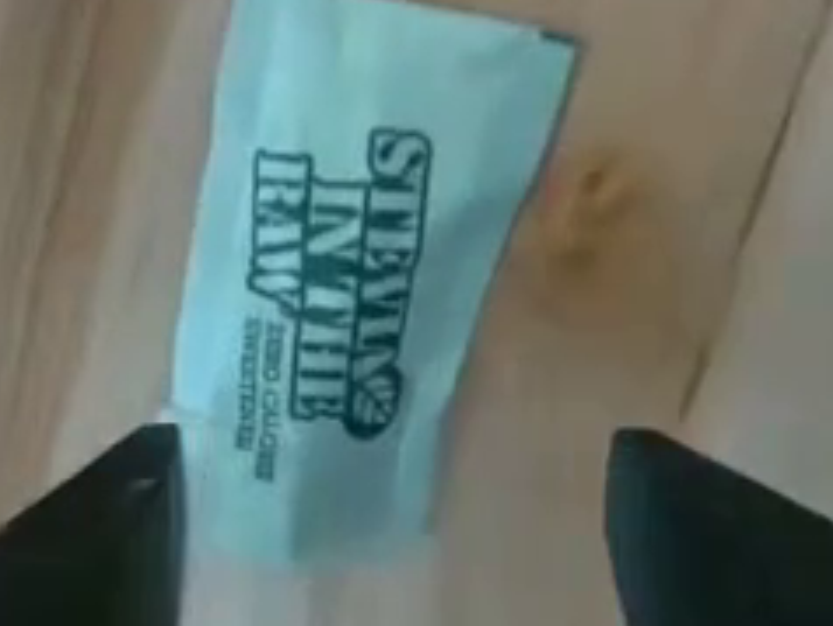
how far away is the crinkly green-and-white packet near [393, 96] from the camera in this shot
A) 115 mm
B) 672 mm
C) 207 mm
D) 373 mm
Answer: A)
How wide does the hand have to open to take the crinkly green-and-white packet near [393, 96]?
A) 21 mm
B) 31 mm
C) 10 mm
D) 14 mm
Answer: B)
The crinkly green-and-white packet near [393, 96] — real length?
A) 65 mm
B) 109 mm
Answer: A)
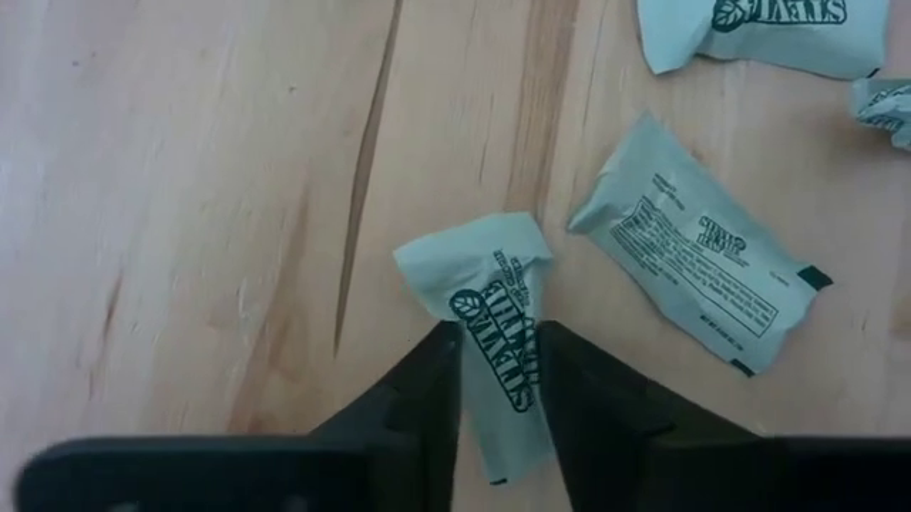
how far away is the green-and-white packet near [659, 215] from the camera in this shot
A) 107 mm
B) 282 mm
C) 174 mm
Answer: A)
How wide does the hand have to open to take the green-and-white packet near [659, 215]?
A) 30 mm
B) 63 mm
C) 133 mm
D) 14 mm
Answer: A)
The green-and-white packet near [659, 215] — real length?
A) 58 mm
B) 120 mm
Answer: A)
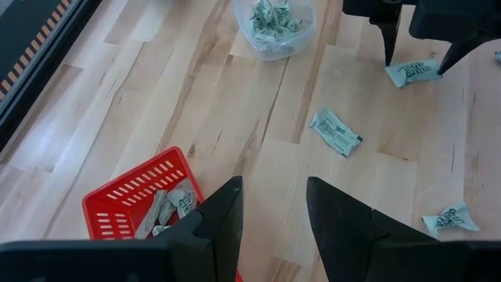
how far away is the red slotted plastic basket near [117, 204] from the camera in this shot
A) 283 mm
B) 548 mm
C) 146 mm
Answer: A)
